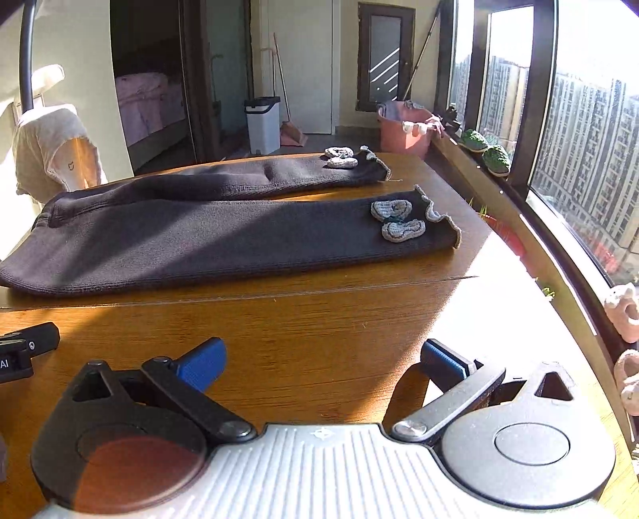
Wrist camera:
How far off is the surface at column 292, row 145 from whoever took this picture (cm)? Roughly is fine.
The camera is 211 cm from the surface at column 292, row 145.
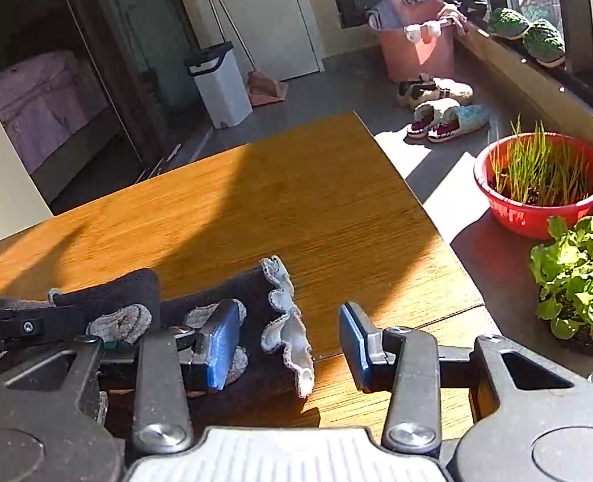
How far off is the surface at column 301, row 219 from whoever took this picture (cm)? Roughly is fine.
The camera is 29 cm from the surface at column 301, row 219.
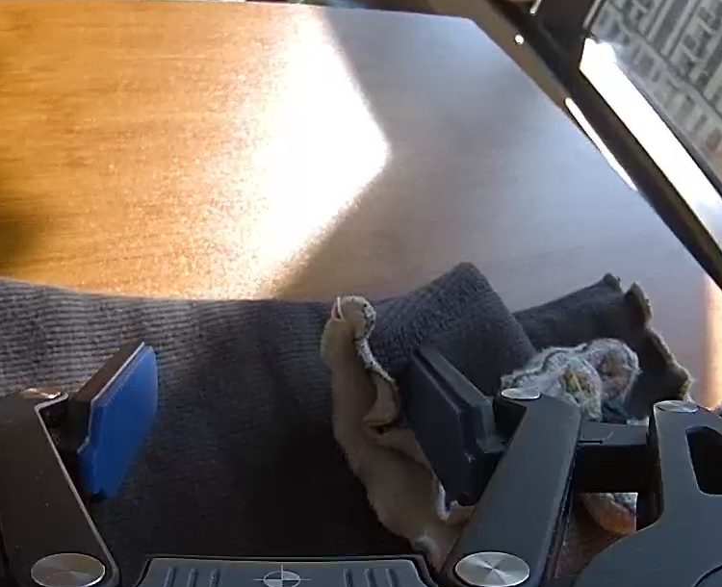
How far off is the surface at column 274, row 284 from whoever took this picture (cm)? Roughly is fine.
The camera is 22 cm from the surface at column 274, row 284.
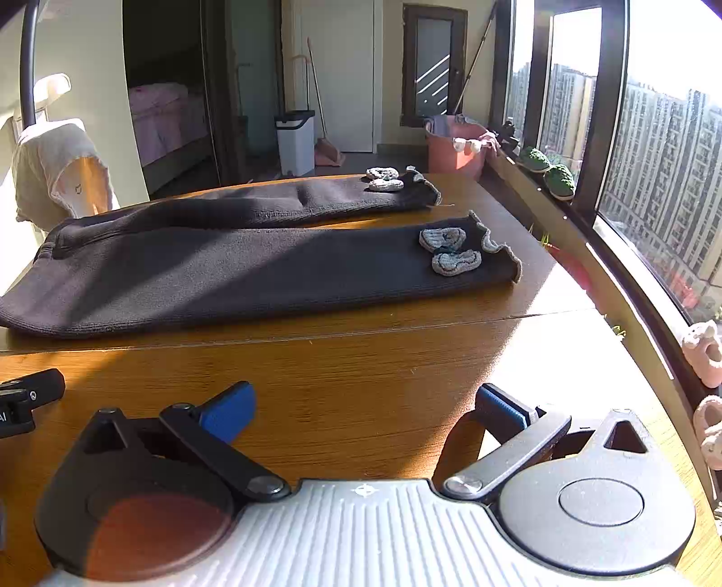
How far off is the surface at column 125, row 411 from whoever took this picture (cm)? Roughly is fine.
The camera is 14 cm from the surface at column 125, row 411.
